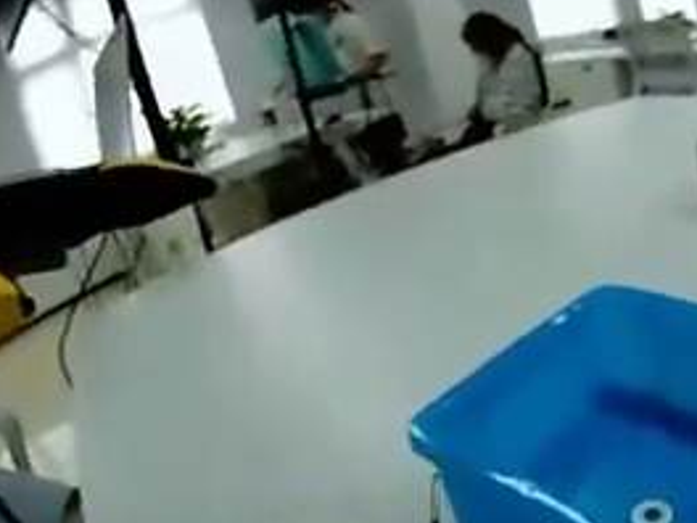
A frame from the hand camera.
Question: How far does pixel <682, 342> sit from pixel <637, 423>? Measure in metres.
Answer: My estimate is 0.041m.

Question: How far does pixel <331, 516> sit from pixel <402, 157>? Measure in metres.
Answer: My estimate is 2.476m.

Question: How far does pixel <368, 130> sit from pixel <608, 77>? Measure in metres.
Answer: My estimate is 1.418m.

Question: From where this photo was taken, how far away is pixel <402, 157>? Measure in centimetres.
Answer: Roughly 260.9cm.

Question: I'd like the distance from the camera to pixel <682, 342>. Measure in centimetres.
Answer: Approximately 19.6cm.

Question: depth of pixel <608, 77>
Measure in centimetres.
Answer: Maybe 275.9cm.

